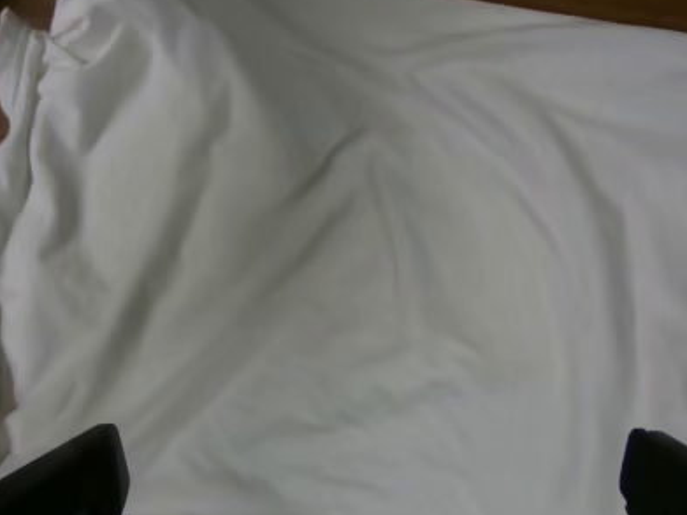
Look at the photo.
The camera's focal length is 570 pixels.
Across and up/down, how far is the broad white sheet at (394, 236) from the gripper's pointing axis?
right: 0.1in, then down: 2.9in
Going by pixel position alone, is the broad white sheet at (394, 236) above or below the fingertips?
above
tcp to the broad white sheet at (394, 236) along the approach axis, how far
10.2in
